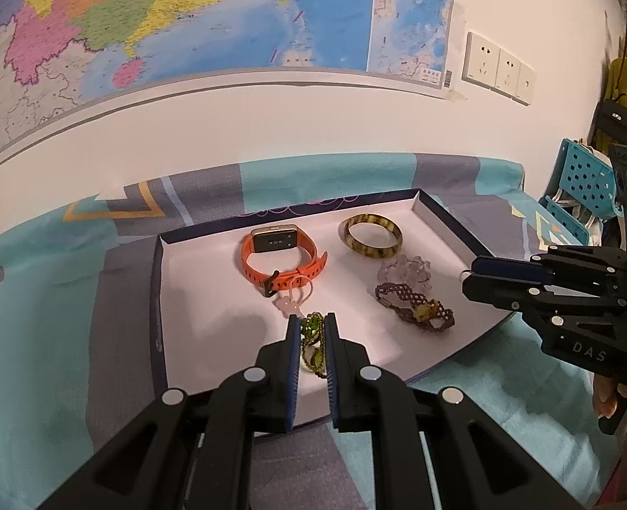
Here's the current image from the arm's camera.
What's the depth to the orange watch at <282, 256>?
Answer: 9.6 inches
Give me the range from the camera to the spot at <121, 201>.
Answer: 9.7 inches
Determine whether the spot at <173, 165> or the white-floored tray at <158, 300> is closer to the camera.
Answer: The white-floored tray at <158, 300>
